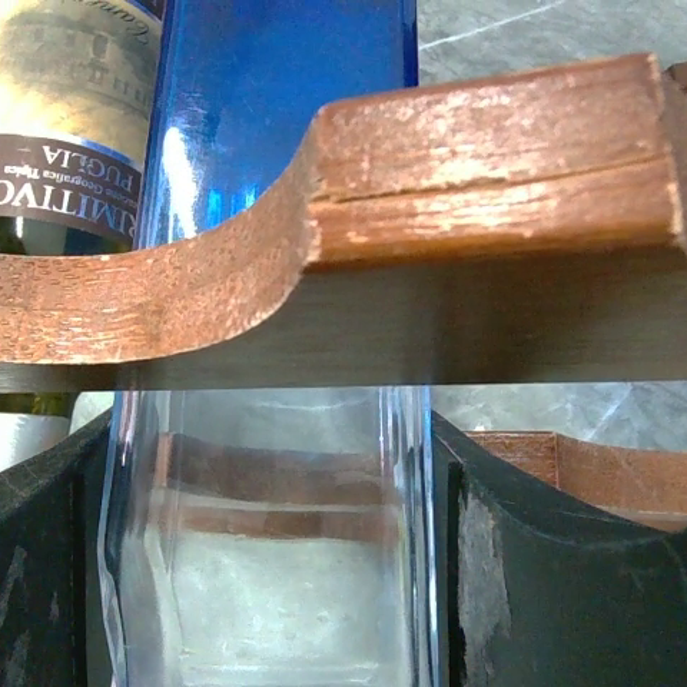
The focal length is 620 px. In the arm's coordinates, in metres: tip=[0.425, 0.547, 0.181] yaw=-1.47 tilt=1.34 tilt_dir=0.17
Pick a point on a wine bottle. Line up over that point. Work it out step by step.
Wine bottle: at (46, 156)
Going straight down, the gripper lands at: (280, 418)
Offset right in the image ≈ -0.066 m
Offset up in the image ≈ 0.080 m
Image right, in the arm's axes = (cos(yaw), sin(yaw)) = (cos(-1.47), sin(-1.47)) = (0.101, -0.995)
Image up, in the arm's axes = (-sin(yaw), cos(yaw)) = (0.995, 0.101)
Move = offset right × image right + offset up × image up = -0.066 × (0.101, -0.995) + 0.080 × (0.995, 0.101) = (0.073, 0.074) m
Target = tip + move = (0.425, 0.547) + (0.073, 0.074) = (0.498, 0.621) m
Distance to move = √(0.073² + 0.074²) = 0.104 m
Lined up before moving (within 0.02 m)? 0.104 ≥ 0.02, so no
